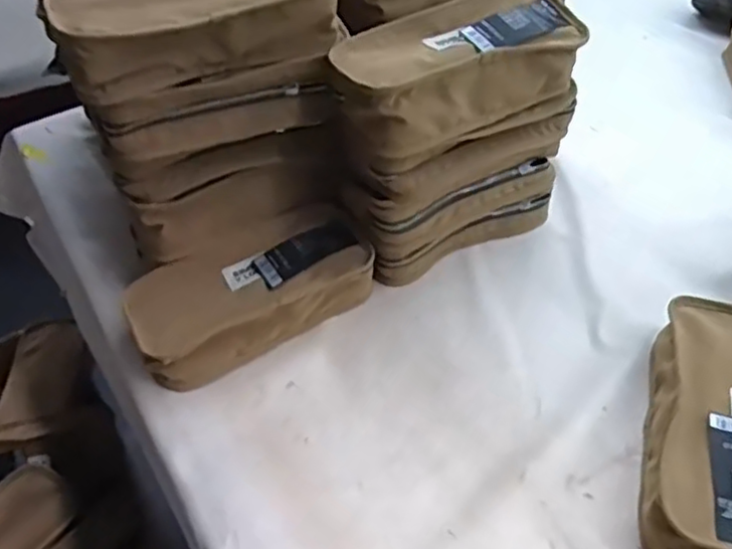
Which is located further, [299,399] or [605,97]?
[605,97]

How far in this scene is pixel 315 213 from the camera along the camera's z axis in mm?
574

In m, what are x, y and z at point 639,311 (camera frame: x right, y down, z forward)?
(0.227, 0.030, 0.536)

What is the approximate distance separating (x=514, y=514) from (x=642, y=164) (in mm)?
420

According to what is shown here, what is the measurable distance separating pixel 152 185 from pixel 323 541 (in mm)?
288

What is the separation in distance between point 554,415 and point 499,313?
111 mm

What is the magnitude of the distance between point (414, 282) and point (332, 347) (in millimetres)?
97

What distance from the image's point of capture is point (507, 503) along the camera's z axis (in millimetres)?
426

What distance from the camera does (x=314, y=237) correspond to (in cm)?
56.0

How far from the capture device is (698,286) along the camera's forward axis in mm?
557

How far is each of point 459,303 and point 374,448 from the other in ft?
0.510

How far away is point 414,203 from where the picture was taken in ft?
1.672

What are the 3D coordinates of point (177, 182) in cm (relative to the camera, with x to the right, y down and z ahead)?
(-14.4, -7.1, 52.1)

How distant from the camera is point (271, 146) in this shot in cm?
53.8

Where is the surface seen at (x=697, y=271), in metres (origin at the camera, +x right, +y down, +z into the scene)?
(0.292, -0.002, 0.567)

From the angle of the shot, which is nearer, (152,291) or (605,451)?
(605,451)

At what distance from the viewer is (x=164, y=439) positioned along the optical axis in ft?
1.620

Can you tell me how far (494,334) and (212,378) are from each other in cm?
22.6

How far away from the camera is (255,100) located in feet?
1.635

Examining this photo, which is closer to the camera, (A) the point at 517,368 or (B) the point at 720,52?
(A) the point at 517,368

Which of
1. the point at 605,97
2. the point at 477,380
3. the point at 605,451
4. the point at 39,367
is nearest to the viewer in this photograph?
the point at 605,451

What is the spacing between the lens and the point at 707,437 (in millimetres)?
398

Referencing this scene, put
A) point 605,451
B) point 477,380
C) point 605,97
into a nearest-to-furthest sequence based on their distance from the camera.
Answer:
1. point 605,451
2. point 477,380
3. point 605,97
